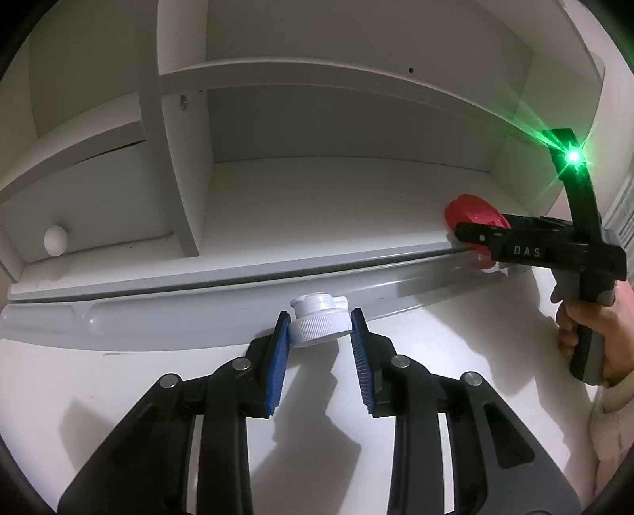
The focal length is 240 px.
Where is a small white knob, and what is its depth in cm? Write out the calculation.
Location: (322, 317)
Opposite edges: (290, 323), (348, 312)
Apparent size = sqrt((348 - 290)**2 + (323 - 312)**2) = 59 px
True size ~ 2.7 cm
Distance from the camera = focal length * true size / apparent size = 240 * 2.7 / 59 = 11.0 cm
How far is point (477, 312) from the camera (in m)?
0.15
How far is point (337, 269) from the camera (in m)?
0.16
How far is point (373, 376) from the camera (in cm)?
7.5
